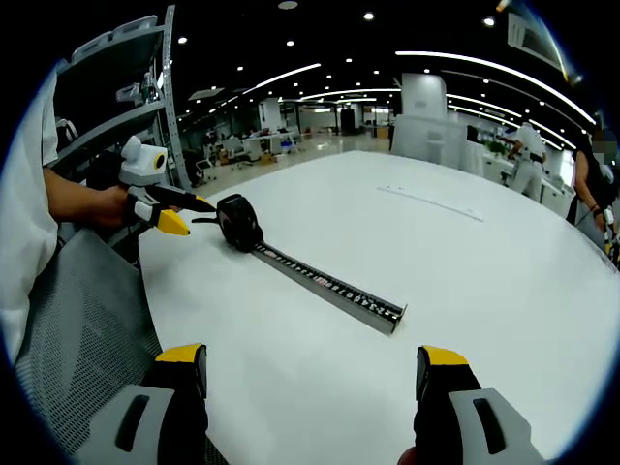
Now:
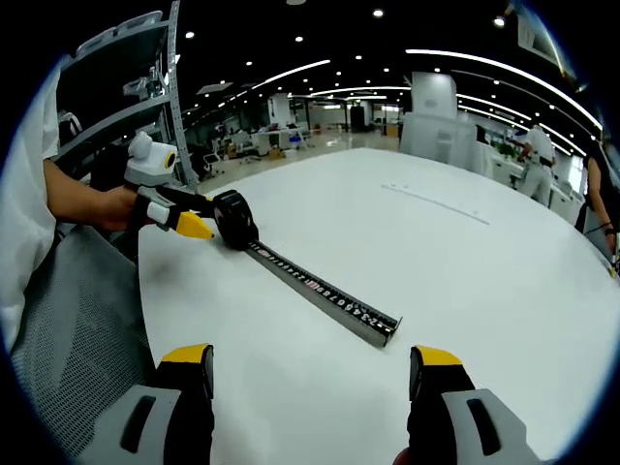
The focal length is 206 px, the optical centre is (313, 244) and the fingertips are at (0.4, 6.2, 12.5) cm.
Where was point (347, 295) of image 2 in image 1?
[354, 289]
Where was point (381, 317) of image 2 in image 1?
[388, 306]
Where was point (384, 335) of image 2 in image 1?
[391, 322]
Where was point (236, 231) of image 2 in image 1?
[241, 233]
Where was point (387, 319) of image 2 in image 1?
[393, 307]
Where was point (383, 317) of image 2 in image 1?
[389, 306]
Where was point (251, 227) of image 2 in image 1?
[256, 229]
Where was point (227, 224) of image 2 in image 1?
[232, 227]
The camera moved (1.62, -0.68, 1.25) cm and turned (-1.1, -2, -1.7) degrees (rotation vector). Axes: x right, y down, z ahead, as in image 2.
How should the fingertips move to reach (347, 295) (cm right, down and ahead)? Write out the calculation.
In image 1: (354, 289)
Lens distortion: small
Corrected for the turn = (354, 289) rotated by (1.1, 2, 1.7) degrees = (360, 286)
Disparity in x = 360 - 347 = 13 px
Pixels from centre = 360 - 313 = 47 px
Depth = (focal length * move right - pixels from centre * move ahead) / disparity = (206 * 1.62 - 47 * 1.25) / 13 = (333.72 - 58.75) / 13 = 274.97 / 13 = 21.2 cm
Right of the camera: about 3.6 cm
Down from the camera: about 5.4 cm
From the fingertips = (right, down, depth) - fingertips = (3.6, 5.4, 21.2) - (0.4, 6.2, 12.5) = (3.2, -0.8, 8.7) cm
Between the fingers? no
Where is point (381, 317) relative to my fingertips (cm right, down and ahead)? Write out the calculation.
In image 1: (388, 306)
Lens distortion: too large to triangulate
Depth: about 17.9 cm
Right of the camera: about 6.5 cm
Down from the camera: about 6.8 cm
From the fingertips = (right, down, depth) - fingertips = (6.5, 6.8, 17.9) - (0.4, 6.2, 12.5) = (6.1, 0.6, 5.4) cm
Between the fingers? no
